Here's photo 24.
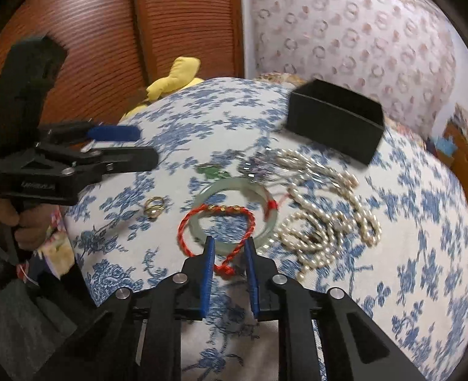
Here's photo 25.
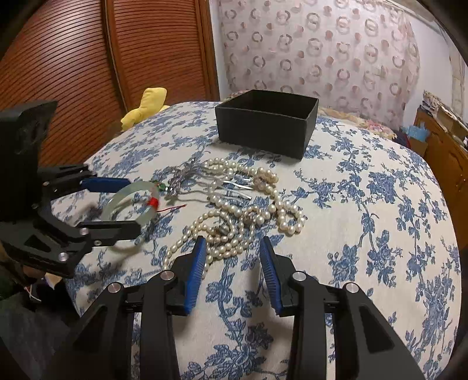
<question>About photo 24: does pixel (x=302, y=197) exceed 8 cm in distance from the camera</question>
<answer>Yep.</answer>
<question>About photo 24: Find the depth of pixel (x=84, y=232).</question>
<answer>About 14.6 cm.</answer>
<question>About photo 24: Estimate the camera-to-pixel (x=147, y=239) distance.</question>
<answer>About 14.3 cm.</answer>
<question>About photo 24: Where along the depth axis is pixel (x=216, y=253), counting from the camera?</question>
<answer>About 13.5 cm.</answer>
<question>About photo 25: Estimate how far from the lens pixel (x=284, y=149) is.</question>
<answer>About 22.3 cm.</answer>
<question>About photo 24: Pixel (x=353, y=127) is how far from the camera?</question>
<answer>About 17.9 cm.</answer>
